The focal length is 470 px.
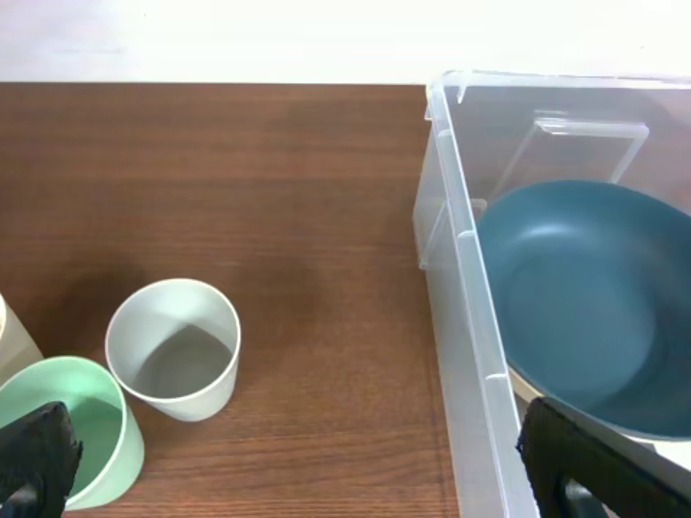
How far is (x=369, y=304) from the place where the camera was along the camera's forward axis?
387mm

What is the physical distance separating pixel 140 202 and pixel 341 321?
0.218 meters

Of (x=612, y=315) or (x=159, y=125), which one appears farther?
(x=159, y=125)

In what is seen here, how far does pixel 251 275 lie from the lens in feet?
1.278

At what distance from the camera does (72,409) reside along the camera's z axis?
0.288m

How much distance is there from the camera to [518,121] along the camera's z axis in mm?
369

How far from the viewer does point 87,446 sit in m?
0.295

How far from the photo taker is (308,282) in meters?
0.392

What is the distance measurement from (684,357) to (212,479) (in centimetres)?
32.8

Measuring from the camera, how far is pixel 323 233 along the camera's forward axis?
422 millimetres

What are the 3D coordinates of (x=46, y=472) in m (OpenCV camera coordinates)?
(-0.055, 0.039, 0.080)

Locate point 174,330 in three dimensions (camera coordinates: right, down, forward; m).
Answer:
(-0.120, 0.050, 0.319)

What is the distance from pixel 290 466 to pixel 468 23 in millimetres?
461

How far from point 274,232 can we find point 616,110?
28.7 cm

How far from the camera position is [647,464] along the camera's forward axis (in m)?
0.069

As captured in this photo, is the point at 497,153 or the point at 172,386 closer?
the point at 172,386

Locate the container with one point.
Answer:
[454,246]

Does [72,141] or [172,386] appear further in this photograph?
[72,141]
